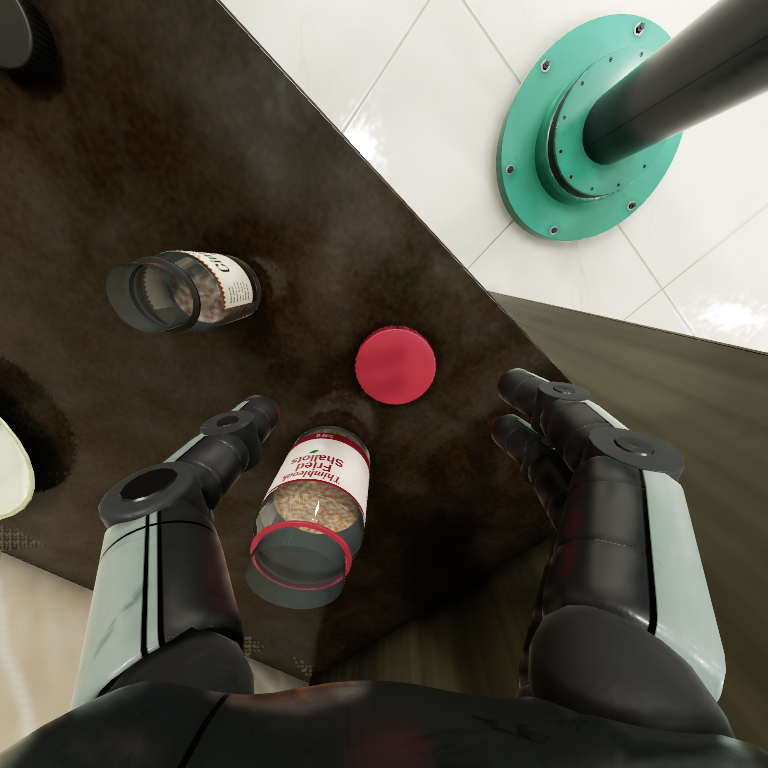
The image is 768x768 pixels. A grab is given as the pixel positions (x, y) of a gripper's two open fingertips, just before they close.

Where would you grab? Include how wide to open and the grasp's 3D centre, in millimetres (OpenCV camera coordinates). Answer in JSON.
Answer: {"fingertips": [[253, 507], [368, 535]], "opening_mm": 88, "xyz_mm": [-54, 103, 204]}

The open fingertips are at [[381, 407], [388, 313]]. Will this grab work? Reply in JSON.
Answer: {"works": true}

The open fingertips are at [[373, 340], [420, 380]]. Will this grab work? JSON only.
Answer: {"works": false, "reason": "too_narrow"}

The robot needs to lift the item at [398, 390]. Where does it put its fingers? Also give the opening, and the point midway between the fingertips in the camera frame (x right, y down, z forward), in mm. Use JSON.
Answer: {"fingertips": [[344, 367], [446, 360]], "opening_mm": 87, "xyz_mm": [10, -17, 232]}

